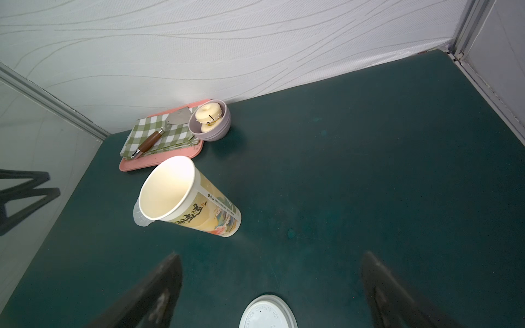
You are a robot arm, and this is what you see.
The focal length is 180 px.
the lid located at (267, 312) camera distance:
28.2 cm
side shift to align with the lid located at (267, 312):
0.3 cm right
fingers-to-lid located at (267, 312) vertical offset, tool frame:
23.2 cm down
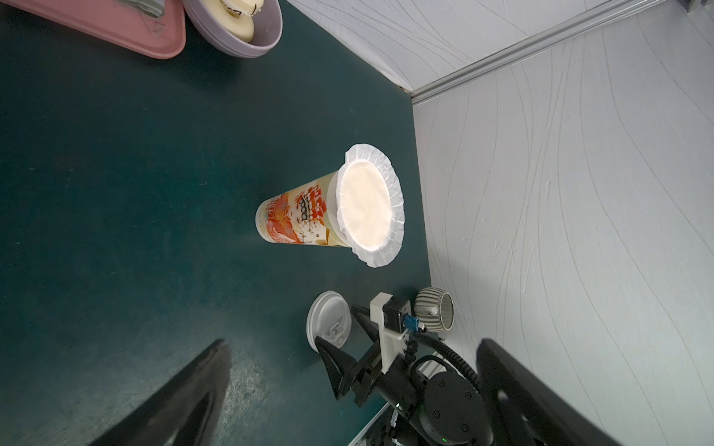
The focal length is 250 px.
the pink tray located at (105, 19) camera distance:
23.4 cm
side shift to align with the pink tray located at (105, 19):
23.4 cm left
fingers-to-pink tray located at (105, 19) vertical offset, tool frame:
13.8 cm up
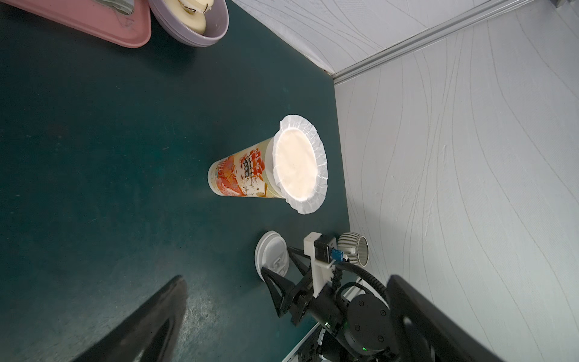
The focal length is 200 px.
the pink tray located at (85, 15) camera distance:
23.6 cm
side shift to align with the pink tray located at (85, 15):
23.6 cm left
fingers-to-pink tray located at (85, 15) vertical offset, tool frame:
13.8 cm up
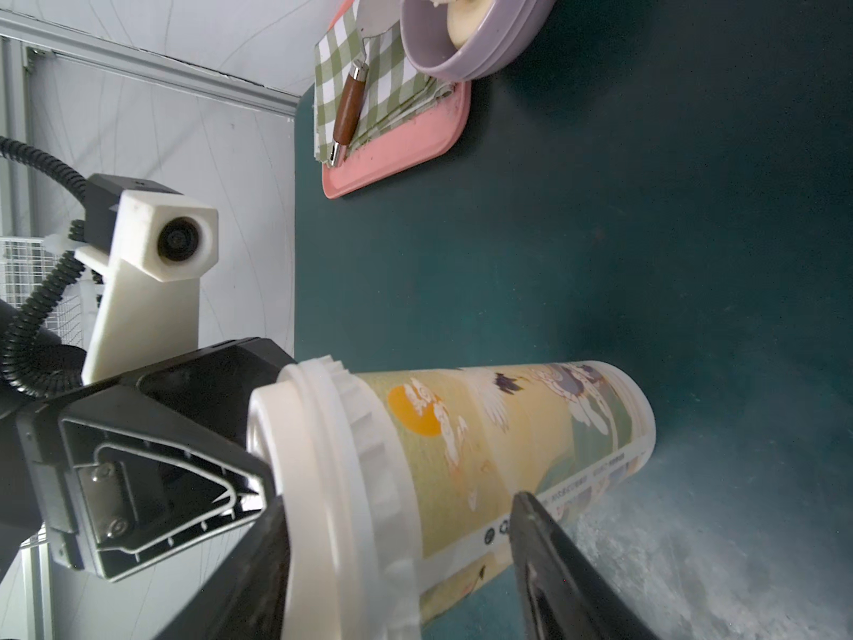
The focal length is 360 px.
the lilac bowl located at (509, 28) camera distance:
21.4 cm
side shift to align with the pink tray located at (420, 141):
2.6 cm right
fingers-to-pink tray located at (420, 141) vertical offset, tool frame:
7.4 cm up
